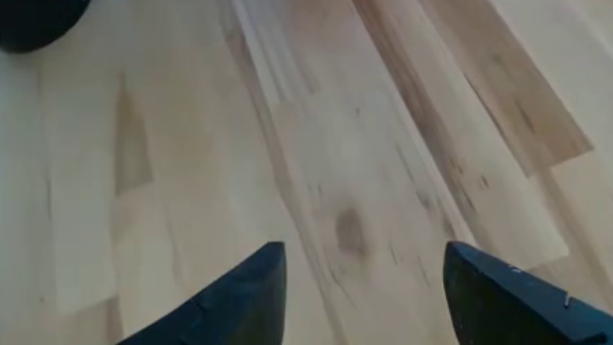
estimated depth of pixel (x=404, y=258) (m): 0.256
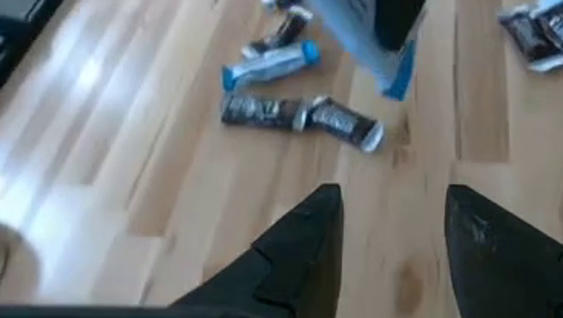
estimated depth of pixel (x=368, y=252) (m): 0.349
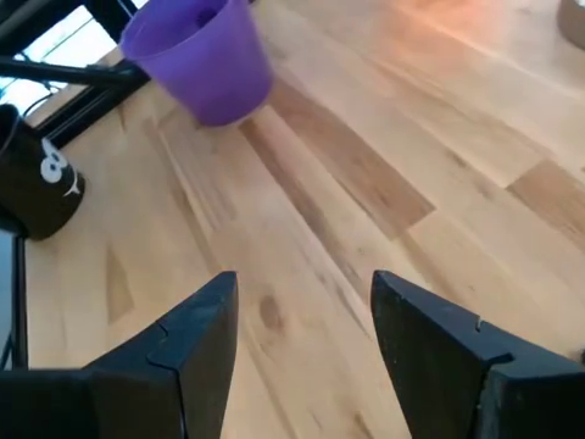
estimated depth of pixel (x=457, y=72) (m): 0.371
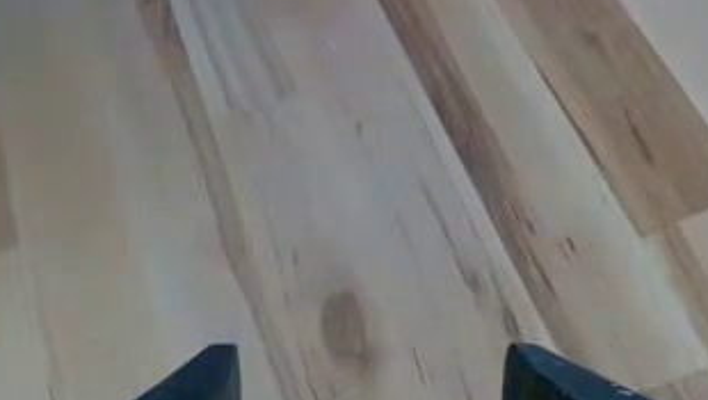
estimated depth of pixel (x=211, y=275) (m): 0.288
